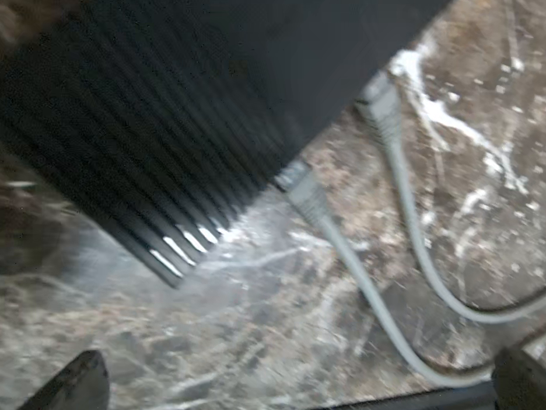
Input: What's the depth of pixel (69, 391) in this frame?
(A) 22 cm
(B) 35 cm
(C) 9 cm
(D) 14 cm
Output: C
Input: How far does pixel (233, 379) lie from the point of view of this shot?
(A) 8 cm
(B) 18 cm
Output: B
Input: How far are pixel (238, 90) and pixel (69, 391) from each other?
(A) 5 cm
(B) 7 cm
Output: B
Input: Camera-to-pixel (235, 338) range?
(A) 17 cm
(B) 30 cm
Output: A
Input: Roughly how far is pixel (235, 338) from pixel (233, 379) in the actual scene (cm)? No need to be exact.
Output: 2 cm.
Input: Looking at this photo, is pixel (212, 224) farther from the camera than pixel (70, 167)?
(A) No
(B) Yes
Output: B
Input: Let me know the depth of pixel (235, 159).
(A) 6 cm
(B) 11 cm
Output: B
